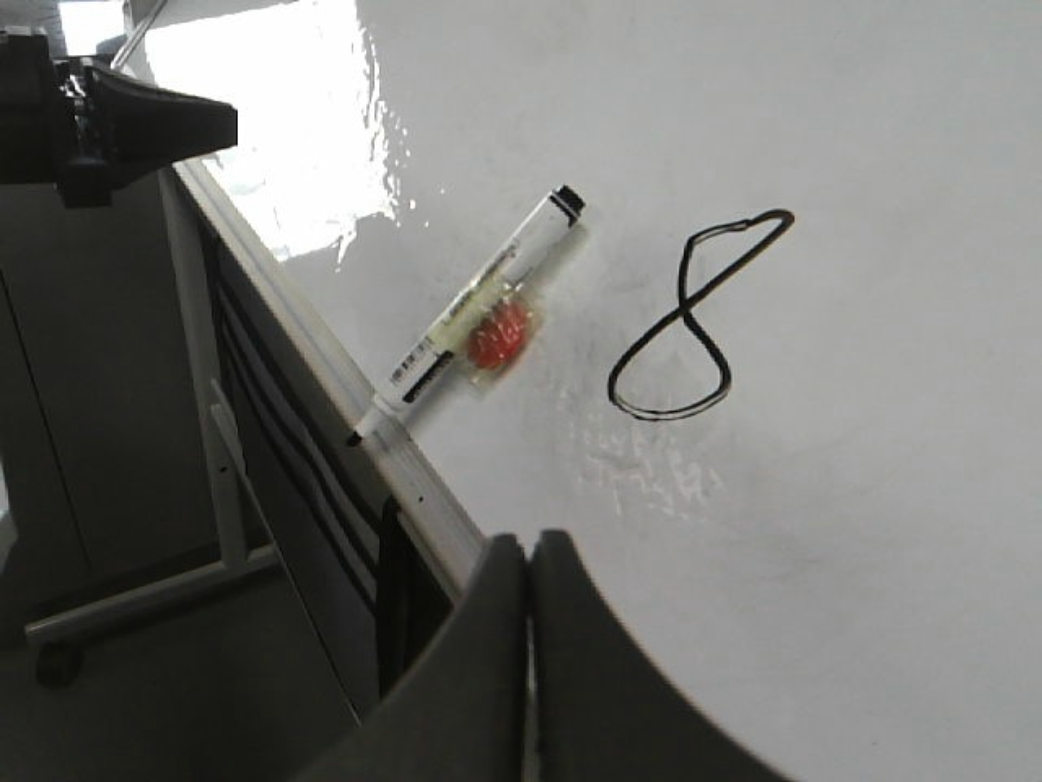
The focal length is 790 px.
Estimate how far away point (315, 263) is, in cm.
45.3
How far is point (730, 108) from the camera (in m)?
0.32
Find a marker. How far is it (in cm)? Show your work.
Pixel: (559, 210)
Edges: (352, 443), (575, 193)
Span in the image = √((575 - 352)² + (443 - 193)²) = 335 px
Actual span ≈ 13.8 cm
Depth = focal length × actual span / span in the image = 790 × 13.8 / 335 = 32.5 cm
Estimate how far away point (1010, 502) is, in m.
0.21
